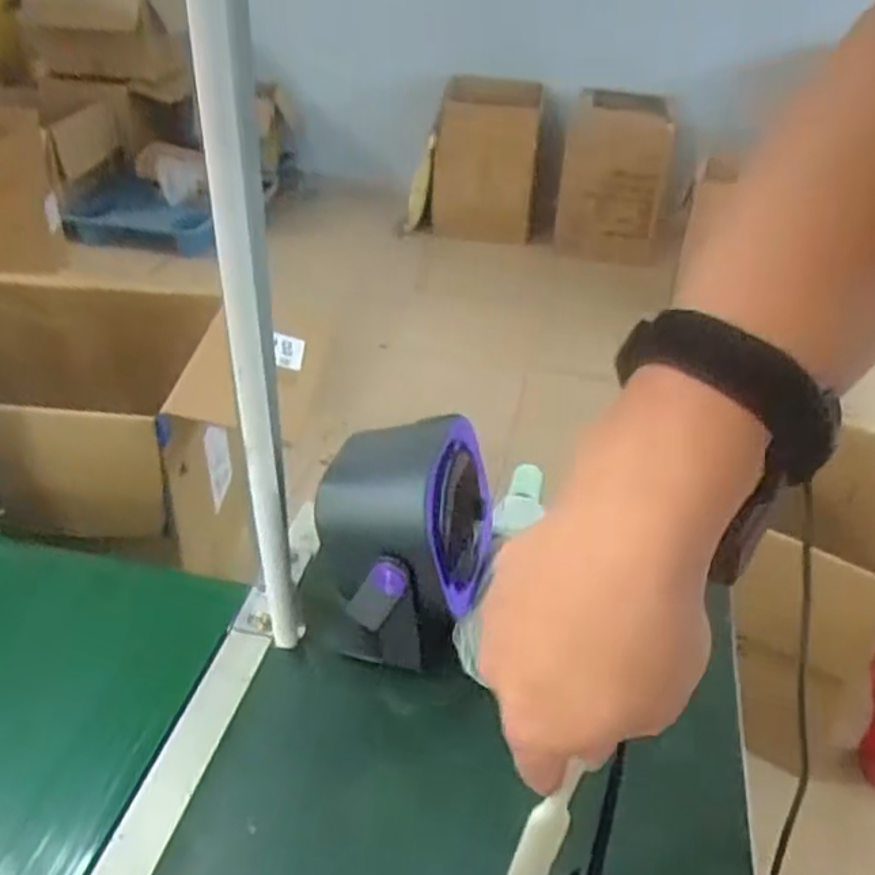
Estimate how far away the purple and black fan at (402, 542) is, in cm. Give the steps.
Endpoints: (417, 420), (415, 671)
Real size ≈ 21.2 cm
Apparent size = √((417 − 415)² + (671 − 420)²) = 251 px
Focal length ≈ 800 px
Distance from the camera = focal length × real size ÷ apparent size = 800 × 21.2 ÷ 251 = 67.6 cm
